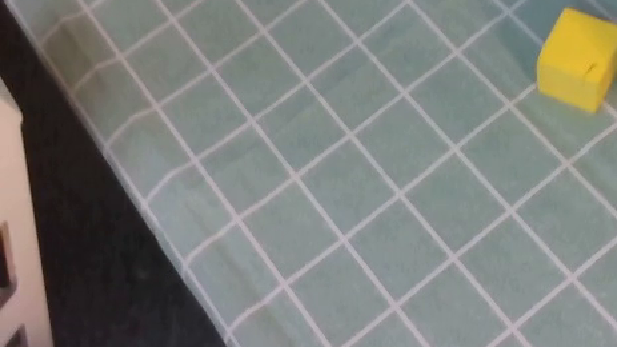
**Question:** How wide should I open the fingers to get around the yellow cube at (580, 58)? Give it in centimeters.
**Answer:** About 4.3 cm.

